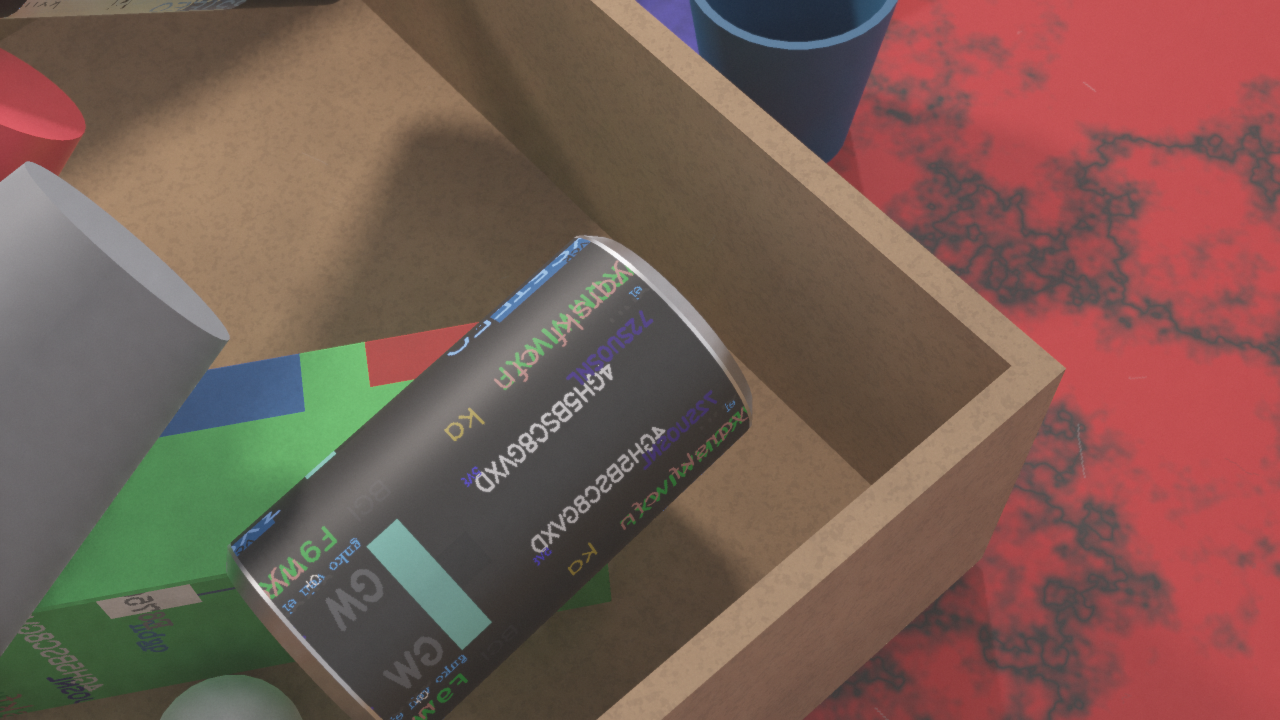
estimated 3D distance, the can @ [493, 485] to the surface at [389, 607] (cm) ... 3.6
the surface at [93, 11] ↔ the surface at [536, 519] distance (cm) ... 20.6
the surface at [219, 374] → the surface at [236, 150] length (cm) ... 15.4
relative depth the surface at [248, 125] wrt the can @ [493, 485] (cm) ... 21.6
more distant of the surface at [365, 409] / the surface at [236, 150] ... surface at [236, 150]
